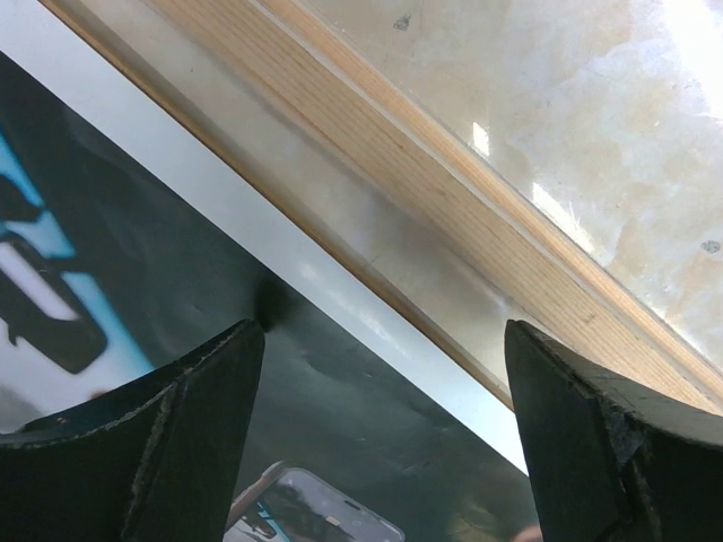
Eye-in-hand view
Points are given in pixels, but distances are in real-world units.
Based on this photo, what's the distance between the spot at pixel [438, 309] and the spot at pixel [626, 508]?
Approximately 8.7 cm.
Which has the larger distance to the camera, the spot at pixel [621, 162] or the spot at pixel [626, 508]?
The spot at pixel [621, 162].
Checking: how far is the spot at pixel [238, 89] from my camera right now?
Approximately 13.2 cm.
How far is the spot at pixel [31, 359] beyond the spot at pixel [669, 474] as seen from the camera?
Approximately 10.9 cm.
